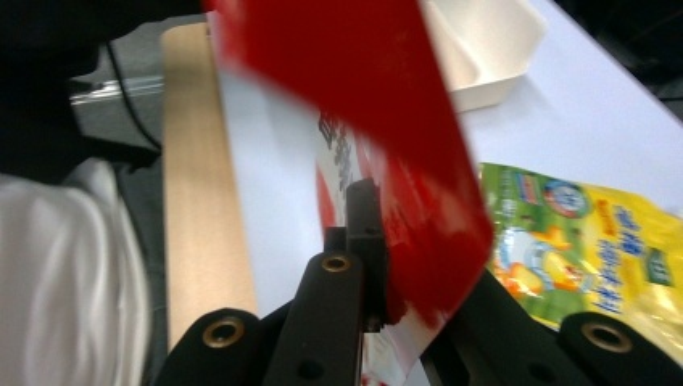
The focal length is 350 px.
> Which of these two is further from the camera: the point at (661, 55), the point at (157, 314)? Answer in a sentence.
The point at (661, 55) is the farther one.
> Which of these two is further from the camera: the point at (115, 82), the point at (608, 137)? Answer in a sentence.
The point at (115, 82) is the farther one.
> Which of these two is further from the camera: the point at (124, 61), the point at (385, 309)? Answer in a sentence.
The point at (124, 61) is the farther one.
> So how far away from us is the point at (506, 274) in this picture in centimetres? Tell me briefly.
28 cm.
